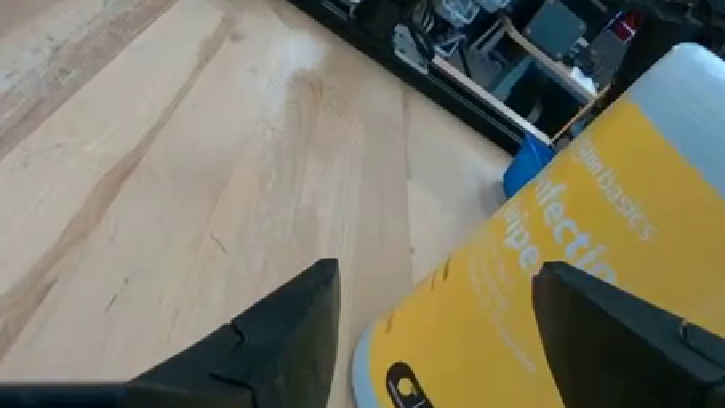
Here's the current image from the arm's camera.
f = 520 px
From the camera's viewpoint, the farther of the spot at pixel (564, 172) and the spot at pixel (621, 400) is the spot at pixel (564, 172).
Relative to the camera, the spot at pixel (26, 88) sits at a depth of 27.6 centimeters.
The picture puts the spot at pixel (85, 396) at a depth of 3.6 centimeters.
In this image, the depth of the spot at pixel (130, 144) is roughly 29.3 centimeters.
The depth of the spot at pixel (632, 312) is 7.7 centimeters.
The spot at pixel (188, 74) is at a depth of 37.2 centimeters.
